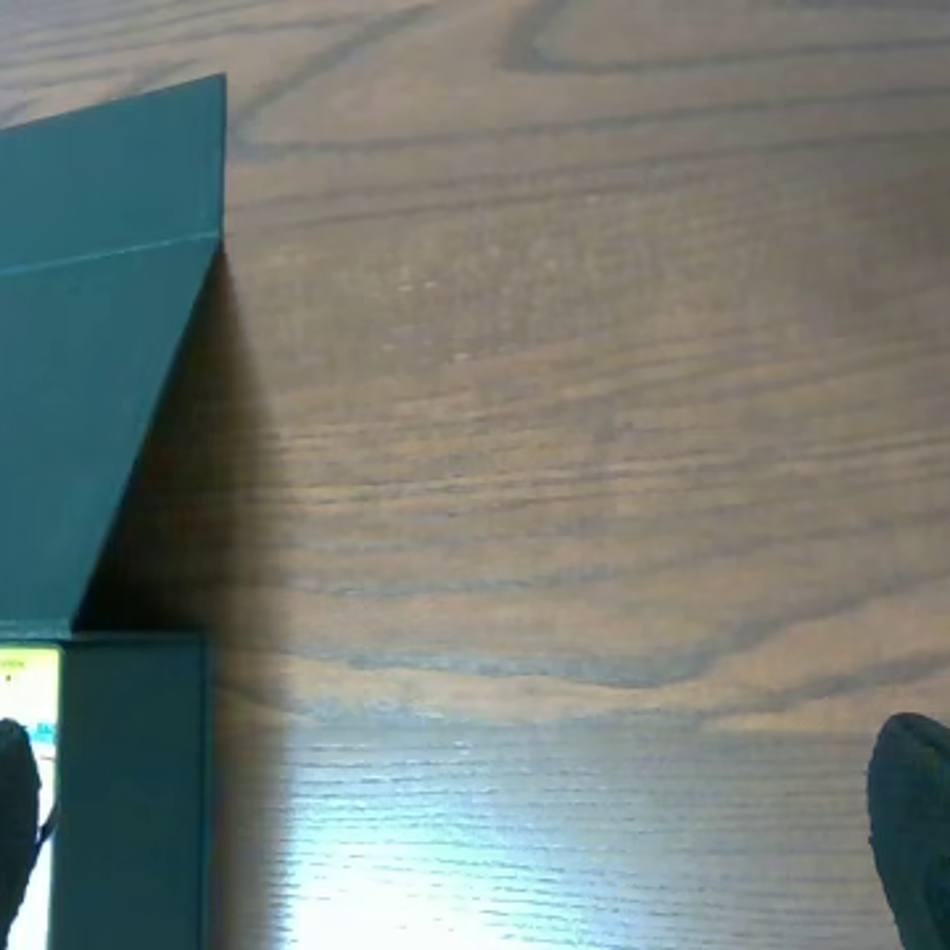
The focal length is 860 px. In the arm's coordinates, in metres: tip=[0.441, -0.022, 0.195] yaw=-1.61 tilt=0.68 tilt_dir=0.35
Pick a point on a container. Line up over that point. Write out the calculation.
Container: at (1, 397)
Spot straight below the gripper: (625, 689)
Offset right in the picture ~ -0.236 m
Offset up in the picture ~ 0.110 m
Picture right, in the arm's axes = (cos(yaw), sin(yaw)) = (cos(-1.61), sin(-1.61)) = (-0.039, -0.999)
Picture up, in the arm's axes = (-sin(yaw), cos(yaw)) = (0.999, -0.039)
Move = offset right * picture right + offset up * picture up = -0.236 * (-0.039, -0.999) + 0.110 * (0.999, -0.039) = (0.119, 0.231) m
Target = tip + move = (0.441, -0.022) + (0.119, 0.231) = (0.560, 0.209) m
Length of the move = sqrt(0.119**2 + 0.231**2) = 0.260 m
Already lined up (within 0.02 m)? 0.260 >= 0.02, so no
